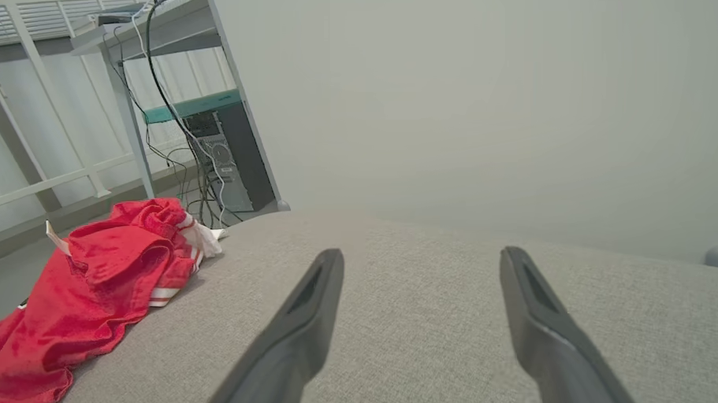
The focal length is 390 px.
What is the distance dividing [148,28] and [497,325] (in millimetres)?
1103

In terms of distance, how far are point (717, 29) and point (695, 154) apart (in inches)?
5.90

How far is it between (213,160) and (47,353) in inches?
45.10

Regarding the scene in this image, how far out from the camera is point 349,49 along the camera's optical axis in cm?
71.4

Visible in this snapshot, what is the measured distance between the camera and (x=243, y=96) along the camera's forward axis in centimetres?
97.2

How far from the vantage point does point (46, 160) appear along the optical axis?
6.174 ft

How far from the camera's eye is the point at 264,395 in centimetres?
7.1

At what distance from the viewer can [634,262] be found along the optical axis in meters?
0.31

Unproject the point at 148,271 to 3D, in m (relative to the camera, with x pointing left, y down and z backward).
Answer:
(0.191, 0.065, -0.389)

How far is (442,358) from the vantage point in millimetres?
239

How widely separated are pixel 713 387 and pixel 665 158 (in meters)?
0.39

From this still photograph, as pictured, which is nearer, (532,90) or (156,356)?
(156,356)

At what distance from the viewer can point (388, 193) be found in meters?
0.81

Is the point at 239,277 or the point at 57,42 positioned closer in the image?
the point at 239,277

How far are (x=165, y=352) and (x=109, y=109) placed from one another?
6.594 feet

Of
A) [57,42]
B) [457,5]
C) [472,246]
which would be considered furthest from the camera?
[57,42]

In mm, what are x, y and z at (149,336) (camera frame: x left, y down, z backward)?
(171, 111, -349)

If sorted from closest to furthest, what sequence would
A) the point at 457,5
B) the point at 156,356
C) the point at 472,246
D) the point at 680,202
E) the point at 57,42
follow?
1. the point at 156,356
2. the point at 472,246
3. the point at 680,202
4. the point at 457,5
5. the point at 57,42

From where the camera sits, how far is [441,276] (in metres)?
0.33

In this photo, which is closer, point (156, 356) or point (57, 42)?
point (156, 356)

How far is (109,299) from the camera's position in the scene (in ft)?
1.25

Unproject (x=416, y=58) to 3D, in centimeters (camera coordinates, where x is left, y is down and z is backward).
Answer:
(-9.5, -23.6, -63.3)

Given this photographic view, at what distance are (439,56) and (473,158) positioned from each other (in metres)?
0.18
